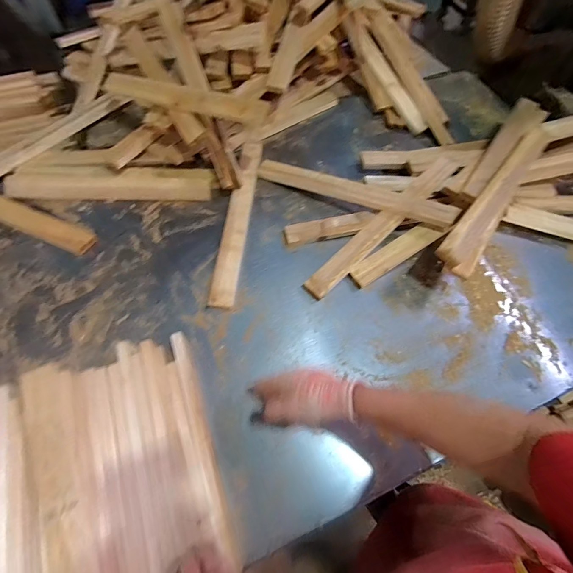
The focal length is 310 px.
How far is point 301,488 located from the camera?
520mm

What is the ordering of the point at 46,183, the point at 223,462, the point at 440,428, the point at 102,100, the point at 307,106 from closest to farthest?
the point at 440,428 → the point at 223,462 → the point at 46,183 → the point at 102,100 → the point at 307,106

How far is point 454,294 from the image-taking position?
2.311 feet

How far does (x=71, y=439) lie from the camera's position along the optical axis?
0.479 metres

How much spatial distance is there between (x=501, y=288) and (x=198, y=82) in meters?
0.901

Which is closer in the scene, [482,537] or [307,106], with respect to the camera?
[482,537]

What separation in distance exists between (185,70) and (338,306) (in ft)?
2.348

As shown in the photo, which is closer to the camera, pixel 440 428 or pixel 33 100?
pixel 440 428

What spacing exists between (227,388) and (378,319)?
34.2 centimetres

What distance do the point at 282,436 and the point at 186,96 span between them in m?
0.797

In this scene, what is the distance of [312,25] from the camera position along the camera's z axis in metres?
0.891

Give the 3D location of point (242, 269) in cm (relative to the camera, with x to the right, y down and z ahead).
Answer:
(-9.8, -3.7, 68.6)

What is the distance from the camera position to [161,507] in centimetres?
45.4

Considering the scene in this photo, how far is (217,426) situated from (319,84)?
106.8cm

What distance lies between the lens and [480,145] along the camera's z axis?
34.41 inches

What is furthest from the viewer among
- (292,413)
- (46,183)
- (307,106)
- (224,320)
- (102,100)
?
(307,106)

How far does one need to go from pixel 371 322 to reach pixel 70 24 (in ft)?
7.843

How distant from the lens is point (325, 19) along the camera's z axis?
0.901m

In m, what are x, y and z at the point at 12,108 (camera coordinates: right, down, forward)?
(-0.936, -0.609, 1.055)

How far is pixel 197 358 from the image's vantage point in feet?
1.984

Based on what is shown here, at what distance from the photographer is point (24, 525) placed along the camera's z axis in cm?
43.7

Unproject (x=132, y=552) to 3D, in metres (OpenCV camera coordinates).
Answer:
(-0.212, 0.368, 0.427)
